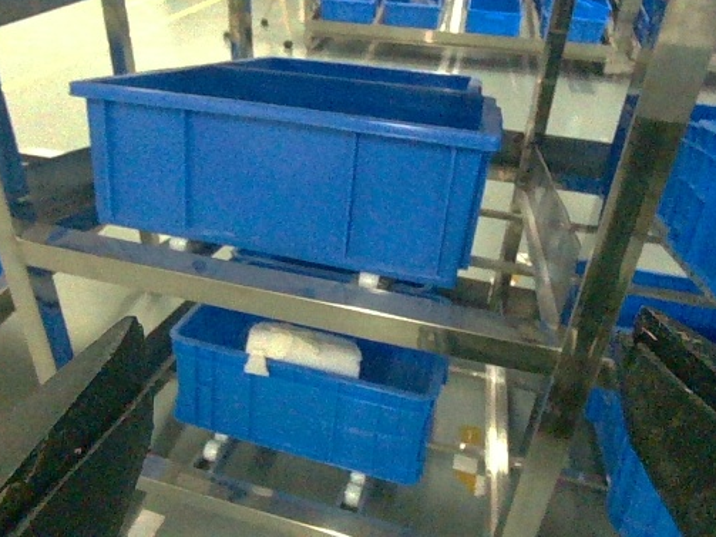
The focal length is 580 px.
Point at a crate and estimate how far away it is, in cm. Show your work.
Pixel: (367, 423)
Edges: (175, 358), (431, 422)
Size in pixels = √((431 − 175)² + (422 − 358)²) = 264 px
Actual size ≈ 40.9 cm
Distance from the camera = focal length × actual size / size in pixels = 580 × 40.9 / 264 = 89.9 cm
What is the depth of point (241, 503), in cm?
87.1
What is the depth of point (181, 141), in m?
0.65
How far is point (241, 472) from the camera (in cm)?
110.4
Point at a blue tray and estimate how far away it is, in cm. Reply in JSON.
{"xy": [303, 167], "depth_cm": 61.7}
